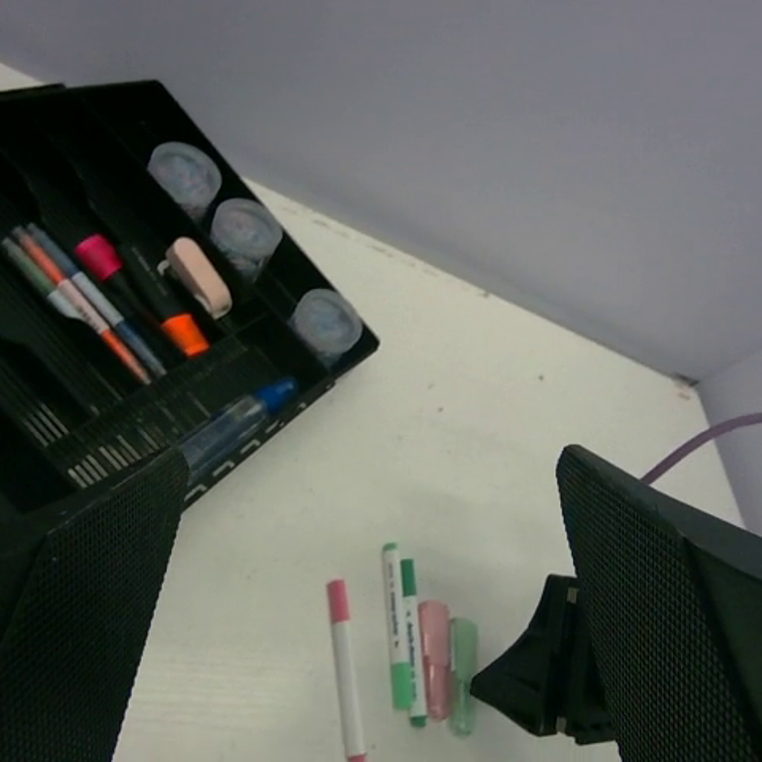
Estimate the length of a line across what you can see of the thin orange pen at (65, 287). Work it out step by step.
True size: about 14.6 cm
Opposite edges: (20, 235), (150, 383)
Apparent size = sqrt((150 - 20)^2 + (383 - 235)^2) = 197 px
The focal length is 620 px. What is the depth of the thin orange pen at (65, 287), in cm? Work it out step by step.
Depth = focal length * true size / apparent size = 620 * 14.6 / 197 = 45.9 cm
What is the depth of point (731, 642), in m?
0.075
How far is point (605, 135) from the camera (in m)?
0.643
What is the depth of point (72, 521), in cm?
9.8
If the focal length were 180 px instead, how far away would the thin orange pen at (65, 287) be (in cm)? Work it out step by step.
Depth = focal length * true size / apparent size = 180 * 14.6 / 197 = 13.3 cm
